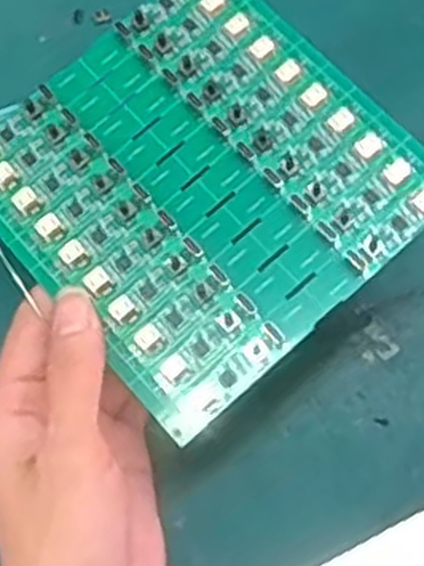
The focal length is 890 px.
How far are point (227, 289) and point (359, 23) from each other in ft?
0.682

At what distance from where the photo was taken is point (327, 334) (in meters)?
0.388

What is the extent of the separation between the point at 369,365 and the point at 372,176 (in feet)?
0.311

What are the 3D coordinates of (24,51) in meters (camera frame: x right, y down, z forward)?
(-0.094, -0.116, 0.441)

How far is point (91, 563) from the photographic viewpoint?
0.280 meters

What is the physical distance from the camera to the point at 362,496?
360mm

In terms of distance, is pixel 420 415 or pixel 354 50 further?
pixel 354 50

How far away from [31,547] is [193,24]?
0.201 meters

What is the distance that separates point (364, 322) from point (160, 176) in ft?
0.389

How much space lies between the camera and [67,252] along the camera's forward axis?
31.8 cm

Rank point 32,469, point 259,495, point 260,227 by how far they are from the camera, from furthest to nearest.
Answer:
point 259,495 > point 260,227 > point 32,469

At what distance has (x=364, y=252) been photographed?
0.314m

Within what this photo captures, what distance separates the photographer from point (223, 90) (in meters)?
0.337

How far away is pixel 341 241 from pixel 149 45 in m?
0.107

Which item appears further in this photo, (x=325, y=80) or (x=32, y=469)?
(x=325, y=80)

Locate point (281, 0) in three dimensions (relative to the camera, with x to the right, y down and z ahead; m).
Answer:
(0.036, -0.147, 0.459)

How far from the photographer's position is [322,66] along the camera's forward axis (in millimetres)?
337

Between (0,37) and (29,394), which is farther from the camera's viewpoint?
(0,37)

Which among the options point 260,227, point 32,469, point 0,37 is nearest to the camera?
point 32,469

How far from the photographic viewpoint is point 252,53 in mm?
335

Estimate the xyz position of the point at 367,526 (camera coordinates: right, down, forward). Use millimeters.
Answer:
(61, 96, 357)

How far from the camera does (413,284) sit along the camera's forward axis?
0.398 metres

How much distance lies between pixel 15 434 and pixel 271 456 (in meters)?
0.114
